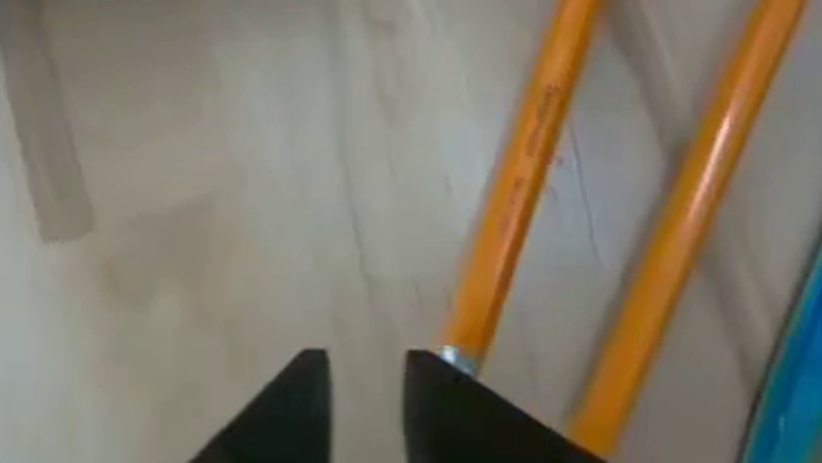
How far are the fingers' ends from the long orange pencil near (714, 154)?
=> 7.5 cm.
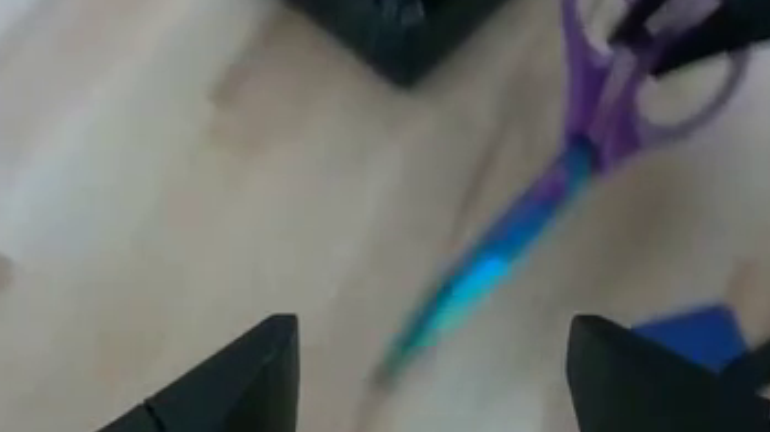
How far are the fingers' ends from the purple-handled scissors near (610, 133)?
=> 18.1 cm.
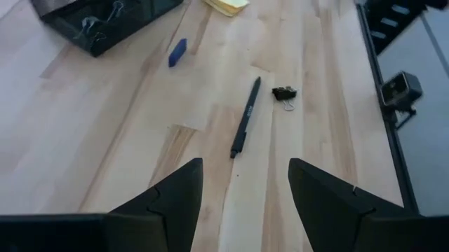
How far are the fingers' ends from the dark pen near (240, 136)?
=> 18.6 cm.
